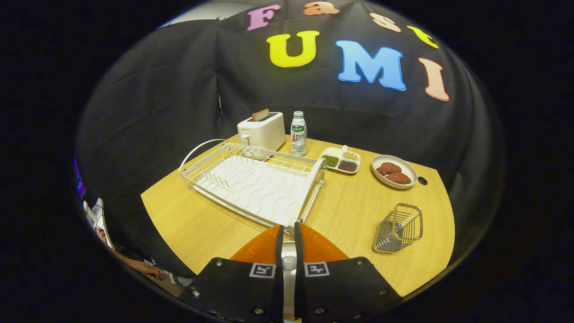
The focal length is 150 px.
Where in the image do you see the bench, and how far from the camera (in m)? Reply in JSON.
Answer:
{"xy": [350, 206], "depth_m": 0.361}

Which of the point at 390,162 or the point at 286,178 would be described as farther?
the point at 390,162

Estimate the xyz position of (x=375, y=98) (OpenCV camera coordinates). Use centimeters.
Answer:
(42.0, -39.1, 56.7)

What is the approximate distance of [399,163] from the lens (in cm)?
51.4

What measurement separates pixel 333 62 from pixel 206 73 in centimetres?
80.8

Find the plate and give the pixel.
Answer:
(289, 251)

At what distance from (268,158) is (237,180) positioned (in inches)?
6.65

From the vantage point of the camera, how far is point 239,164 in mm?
529

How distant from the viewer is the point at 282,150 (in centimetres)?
65.2

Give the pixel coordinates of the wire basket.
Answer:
(399, 228)

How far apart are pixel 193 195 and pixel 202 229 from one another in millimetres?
163

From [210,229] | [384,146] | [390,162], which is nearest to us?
[210,229]

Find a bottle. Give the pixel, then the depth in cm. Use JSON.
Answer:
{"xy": [298, 133], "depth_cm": 54.1}

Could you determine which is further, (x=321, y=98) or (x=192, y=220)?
(x=321, y=98)

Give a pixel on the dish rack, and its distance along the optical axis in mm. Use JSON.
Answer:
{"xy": [251, 154], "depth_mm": 537}

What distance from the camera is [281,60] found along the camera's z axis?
60.9 cm

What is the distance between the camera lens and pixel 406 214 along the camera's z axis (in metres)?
0.305

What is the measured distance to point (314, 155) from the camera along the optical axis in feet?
2.026

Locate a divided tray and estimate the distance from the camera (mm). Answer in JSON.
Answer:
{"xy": [341, 160], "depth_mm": 552}

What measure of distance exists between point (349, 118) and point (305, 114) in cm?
24.0

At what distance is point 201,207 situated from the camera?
35.0 cm

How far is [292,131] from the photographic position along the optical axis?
0.543 meters

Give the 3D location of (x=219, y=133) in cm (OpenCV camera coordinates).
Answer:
(-53.9, -29.3, 98.8)
